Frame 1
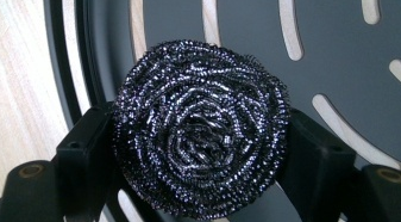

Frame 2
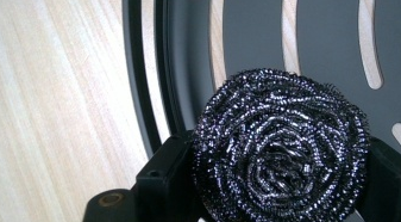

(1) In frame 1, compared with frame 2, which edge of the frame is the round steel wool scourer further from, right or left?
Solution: right
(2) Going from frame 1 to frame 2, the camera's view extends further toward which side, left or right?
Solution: left
